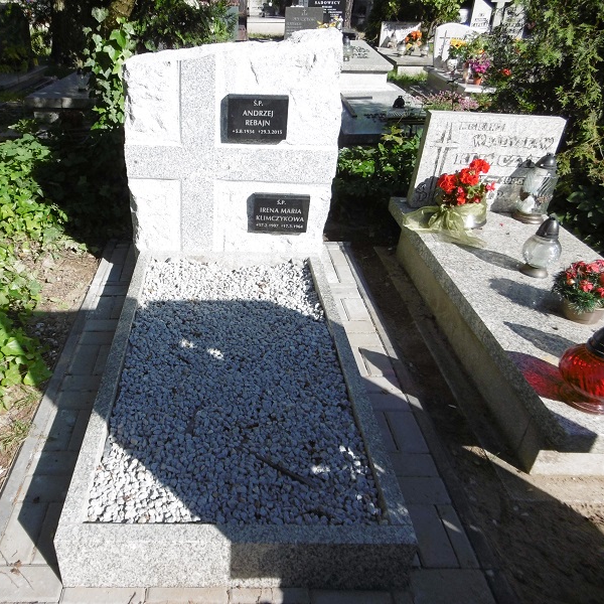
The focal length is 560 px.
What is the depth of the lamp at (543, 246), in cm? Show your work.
Edges: (558, 221), (522, 273)
True size ≈ 26.6 cm
Apparent size = √((558 - 522)² + (273 - 221)²) = 63 px
Depth = focal length × true size / apparent size = 560 × 26.6 / 63 = 236.4 cm
